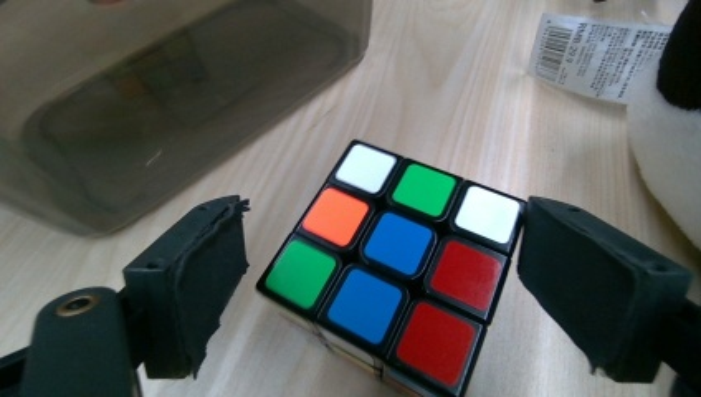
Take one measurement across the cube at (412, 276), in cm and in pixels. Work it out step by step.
Real size ~ 5.0 cm
Edge pixels: (292, 231), (494, 307)
Size in pixels = sqrt((494 - 292)**2 + (307 - 231)**2) = 216 px
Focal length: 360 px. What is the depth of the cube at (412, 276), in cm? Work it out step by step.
Distance = focal length * real size / size in pixels = 360 * 5.0 / 216 = 8.3 cm
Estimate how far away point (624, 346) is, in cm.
6.3
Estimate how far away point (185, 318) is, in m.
0.068
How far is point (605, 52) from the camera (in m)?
0.172
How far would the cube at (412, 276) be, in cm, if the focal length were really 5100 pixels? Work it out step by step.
Distance = focal length * real size / size in pixels = 5100 * 5.0 / 216 = 118.1 cm
